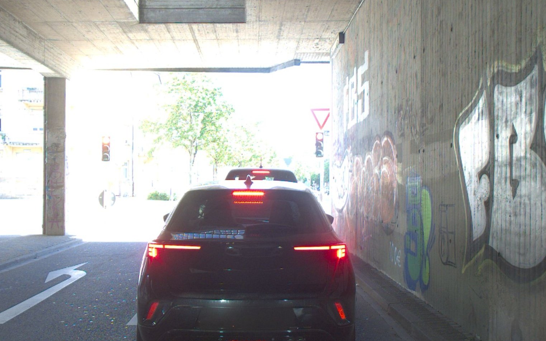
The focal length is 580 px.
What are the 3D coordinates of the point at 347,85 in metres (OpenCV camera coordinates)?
(1.72, -1.87, 13.42)

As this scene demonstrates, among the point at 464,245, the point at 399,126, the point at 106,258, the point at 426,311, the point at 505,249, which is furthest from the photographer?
the point at 106,258

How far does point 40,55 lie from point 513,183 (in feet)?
38.2

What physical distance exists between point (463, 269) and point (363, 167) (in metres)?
5.51

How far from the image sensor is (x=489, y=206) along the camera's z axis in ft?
17.8

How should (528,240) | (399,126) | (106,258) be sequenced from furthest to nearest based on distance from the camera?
1. (106,258)
2. (399,126)
3. (528,240)

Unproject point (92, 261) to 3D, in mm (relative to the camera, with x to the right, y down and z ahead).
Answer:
(-3529, 1684, 11261)

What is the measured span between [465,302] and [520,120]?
80.6 inches

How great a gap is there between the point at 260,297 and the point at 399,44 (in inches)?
221

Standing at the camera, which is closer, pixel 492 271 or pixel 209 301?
pixel 209 301

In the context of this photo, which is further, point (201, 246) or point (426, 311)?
point (426, 311)

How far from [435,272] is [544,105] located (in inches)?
121

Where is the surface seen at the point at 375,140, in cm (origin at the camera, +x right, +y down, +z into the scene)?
(183, -52, 1038)

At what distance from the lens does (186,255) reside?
4.28 metres

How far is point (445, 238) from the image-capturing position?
662cm

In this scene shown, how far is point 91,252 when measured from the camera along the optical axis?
1250 centimetres

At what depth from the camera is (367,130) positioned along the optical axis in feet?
36.3

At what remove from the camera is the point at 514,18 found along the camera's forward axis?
4.93m

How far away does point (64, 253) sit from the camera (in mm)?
12227

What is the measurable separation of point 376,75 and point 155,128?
1853 inches

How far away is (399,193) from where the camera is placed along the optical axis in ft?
28.5

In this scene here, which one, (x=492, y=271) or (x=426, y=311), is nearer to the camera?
(x=492, y=271)

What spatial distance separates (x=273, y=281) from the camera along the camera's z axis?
14.1ft
